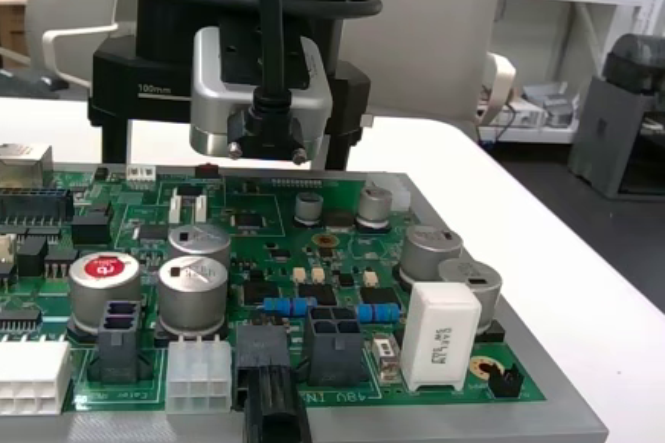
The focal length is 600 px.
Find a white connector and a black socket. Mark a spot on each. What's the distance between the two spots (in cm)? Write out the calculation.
White connector: at (2, 379), depth ≈ 12.6 cm
Black socket: at (260, 350), depth ≈ 14.0 cm
Gap in the image plane ≈ 5.4 cm
Depth gap = 14.0 - 12.6 = 1.4 cm
Straight-line distance = √(gap in the image plane² + depth gap²) = √(5.4² + 1.4²) = 5.6 cm
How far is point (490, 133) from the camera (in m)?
2.668
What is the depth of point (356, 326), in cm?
14.6
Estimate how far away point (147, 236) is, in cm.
20.5
